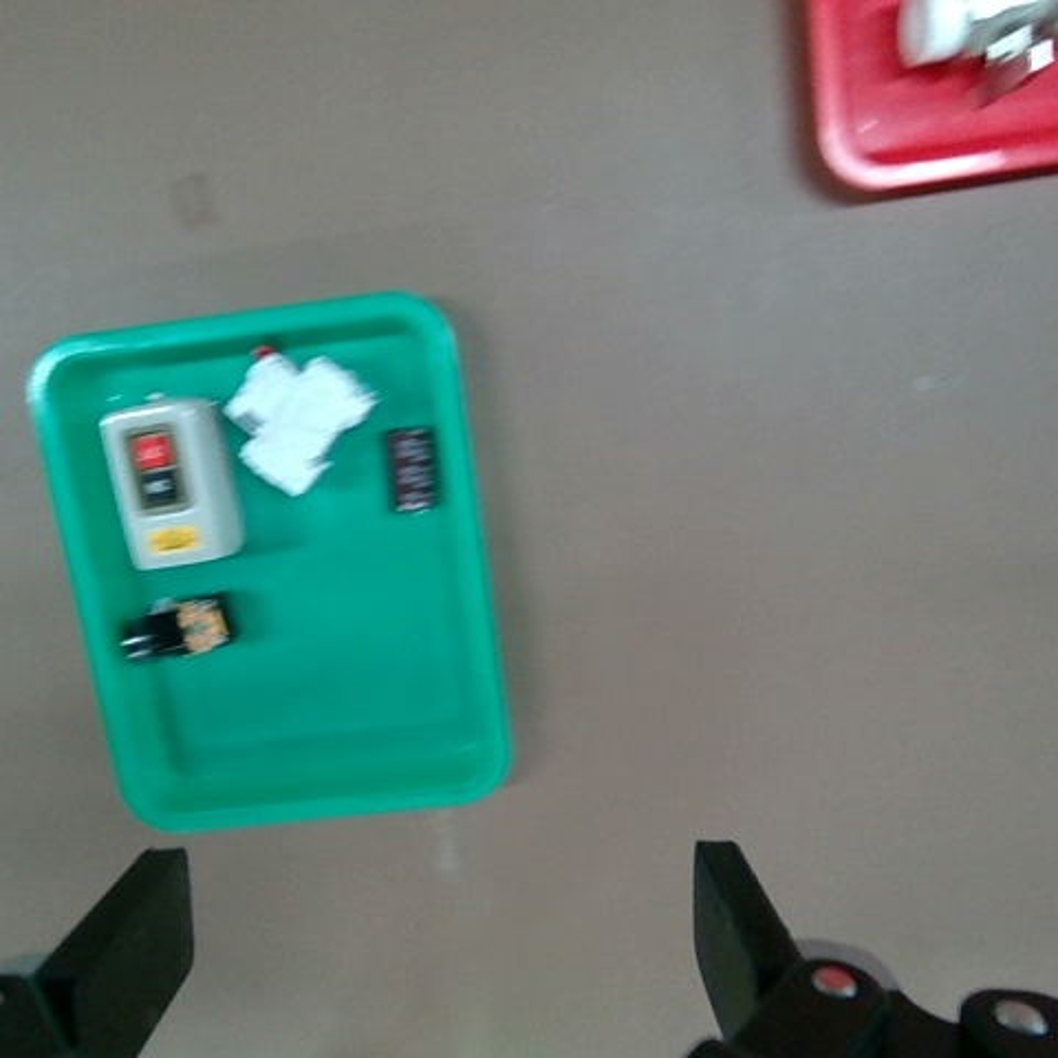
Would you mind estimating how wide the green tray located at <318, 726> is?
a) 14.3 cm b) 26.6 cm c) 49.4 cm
b)
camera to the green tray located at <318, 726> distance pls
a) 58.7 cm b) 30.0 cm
a)
